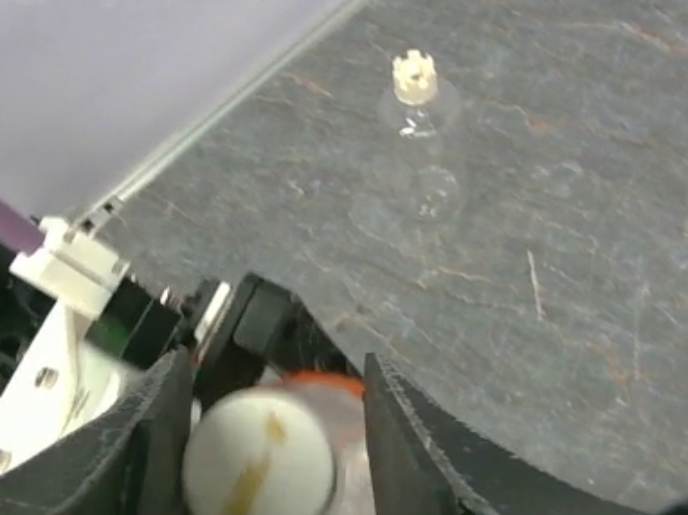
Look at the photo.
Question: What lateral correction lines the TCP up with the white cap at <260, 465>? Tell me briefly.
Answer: Looks like 0.4cm to the left.

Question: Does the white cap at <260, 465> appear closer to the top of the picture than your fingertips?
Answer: No.

